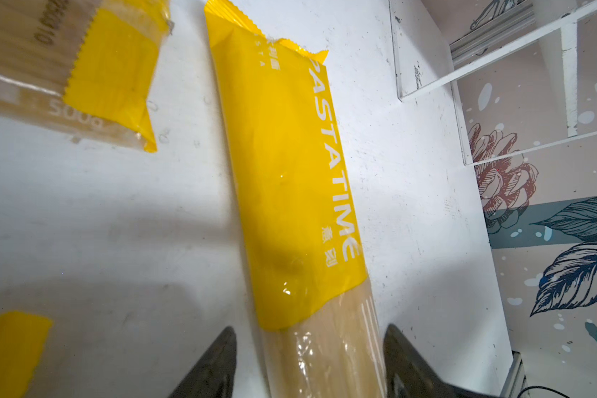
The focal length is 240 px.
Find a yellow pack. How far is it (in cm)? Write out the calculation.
Pixel: (302, 238)
Endpoints: (267, 39), (315, 311)
Size in the image = sqrt((315 - 267)^2 + (311 - 39)^2) = 276 px
Physical size: about 13.6 cm
Depth = focal length * physical size / size in the image = 240 * 13.6 / 276 = 11.8 cm
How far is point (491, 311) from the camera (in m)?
0.44
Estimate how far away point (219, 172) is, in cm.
12.6
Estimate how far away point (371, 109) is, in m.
0.26
